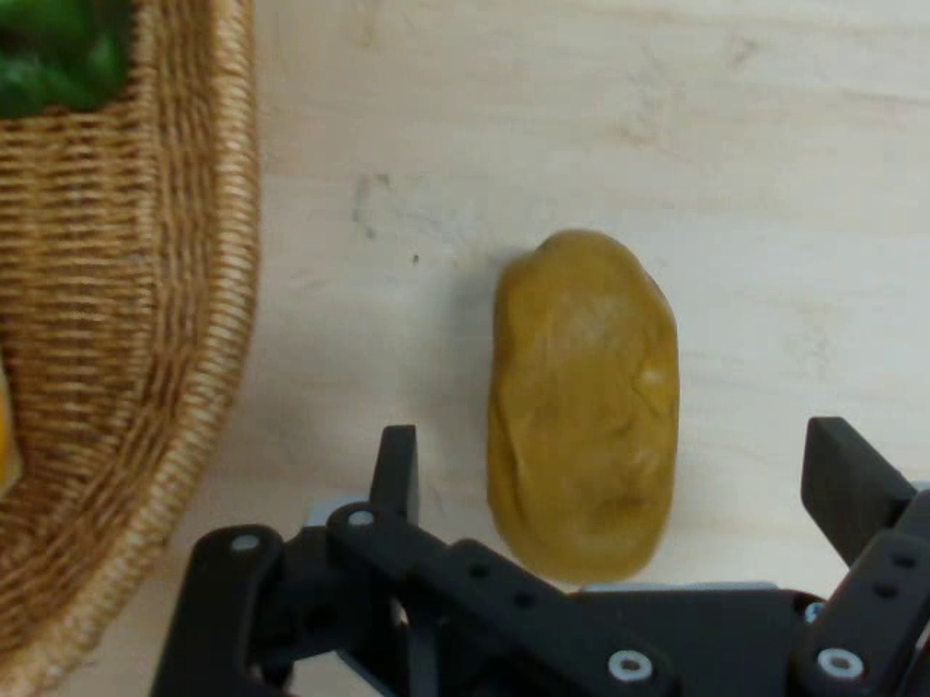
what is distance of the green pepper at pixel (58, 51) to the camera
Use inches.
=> 9.6 inches
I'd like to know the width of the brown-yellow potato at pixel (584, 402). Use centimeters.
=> 4.8 centimeters
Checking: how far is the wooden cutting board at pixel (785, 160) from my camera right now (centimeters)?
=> 28.3 centimeters
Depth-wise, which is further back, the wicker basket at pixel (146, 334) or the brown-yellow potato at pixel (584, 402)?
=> The wicker basket
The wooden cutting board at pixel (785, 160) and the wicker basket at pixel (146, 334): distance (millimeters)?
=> 206 millimeters
